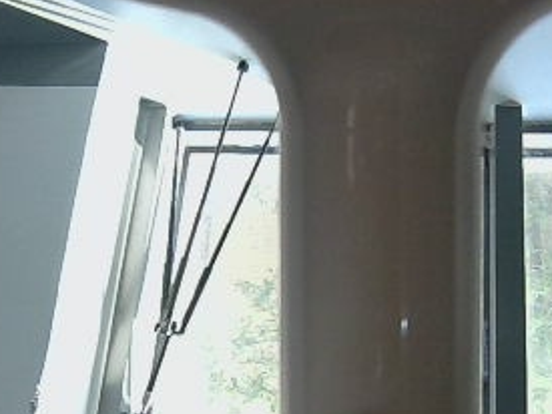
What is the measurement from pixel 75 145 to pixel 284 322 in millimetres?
1804

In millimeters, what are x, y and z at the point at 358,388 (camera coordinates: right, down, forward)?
(12, 27, 139)

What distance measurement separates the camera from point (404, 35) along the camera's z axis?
147 millimetres

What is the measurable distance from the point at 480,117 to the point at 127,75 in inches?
78.38

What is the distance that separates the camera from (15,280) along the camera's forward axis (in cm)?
178.5

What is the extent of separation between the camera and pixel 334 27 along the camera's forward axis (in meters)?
0.15

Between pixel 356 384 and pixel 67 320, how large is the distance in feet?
5.59

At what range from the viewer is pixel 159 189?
2.10m

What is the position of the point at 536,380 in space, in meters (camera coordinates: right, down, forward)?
(0.530, 0.352, 1.872)

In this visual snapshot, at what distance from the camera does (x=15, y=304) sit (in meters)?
1.77

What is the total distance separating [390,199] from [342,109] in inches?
0.63

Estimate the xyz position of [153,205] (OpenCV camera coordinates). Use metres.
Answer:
(-0.269, -0.001, 2.084)

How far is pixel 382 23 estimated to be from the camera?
14.8 cm

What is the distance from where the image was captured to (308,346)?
0.465ft

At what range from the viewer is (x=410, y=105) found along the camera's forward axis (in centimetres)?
14.4

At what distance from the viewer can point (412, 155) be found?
14.3cm
